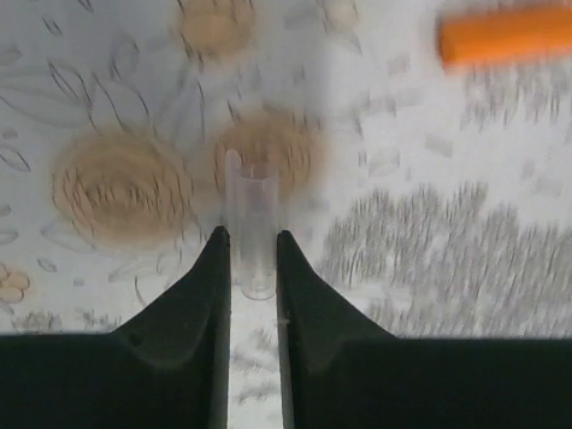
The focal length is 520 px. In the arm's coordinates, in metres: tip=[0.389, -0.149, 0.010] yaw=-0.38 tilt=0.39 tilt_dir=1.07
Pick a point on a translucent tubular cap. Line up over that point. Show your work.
Translucent tubular cap: pixel (253, 178)
Spot straight below the gripper: (257, 231)
Error right in the image ≈ -0.001 m
Error up in the image ≈ 0.017 m
Image right, in the arm's axes = (cos(yaw), sin(yaw)) = (cos(-0.38), sin(-0.38)) = (0.929, -0.371)
Image up, in the arm's axes = (-sin(yaw), cos(yaw)) = (0.371, 0.929)
Move = error right · image right + error up · image up = -0.001 · (0.929, -0.371) + 0.017 · (0.371, 0.929) = (0.005, 0.016) m
Goal = tip + move = (0.389, -0.149) + (0.005, 0.016) = (0.394, -0.133) m
Length of the move = √(0.005² + 0.016²) = 0.017 m
Lined up already (within 0.02 m)? 0.017 < 0.02, so yes
